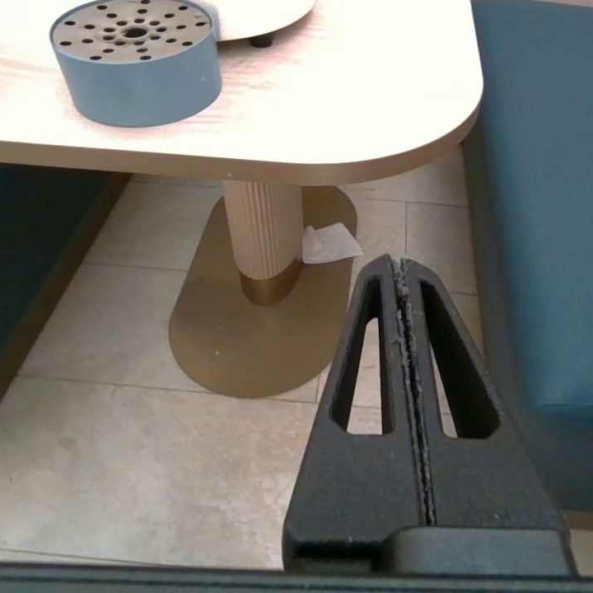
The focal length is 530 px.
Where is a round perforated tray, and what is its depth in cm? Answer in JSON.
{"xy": [123, 31], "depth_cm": 39.4}
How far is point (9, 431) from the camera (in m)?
1.014
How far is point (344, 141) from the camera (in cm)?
38.5
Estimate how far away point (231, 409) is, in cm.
106.5
